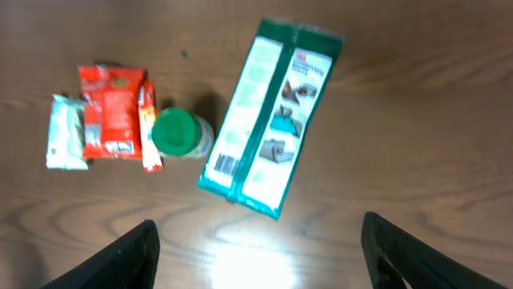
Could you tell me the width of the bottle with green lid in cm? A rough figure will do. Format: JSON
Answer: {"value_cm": 6}
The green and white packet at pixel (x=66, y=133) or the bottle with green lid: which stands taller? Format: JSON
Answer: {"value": "bottle with green lid"}
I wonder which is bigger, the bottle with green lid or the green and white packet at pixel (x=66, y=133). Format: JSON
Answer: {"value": "green and white packet"}
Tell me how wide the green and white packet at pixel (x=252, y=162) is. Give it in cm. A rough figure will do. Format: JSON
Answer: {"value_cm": 13}
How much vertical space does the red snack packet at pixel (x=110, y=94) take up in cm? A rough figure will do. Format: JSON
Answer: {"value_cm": 4}
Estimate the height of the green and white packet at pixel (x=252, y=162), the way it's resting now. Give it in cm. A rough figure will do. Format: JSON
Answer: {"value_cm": 2}
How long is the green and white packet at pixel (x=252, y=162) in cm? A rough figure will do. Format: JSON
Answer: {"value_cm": 30}
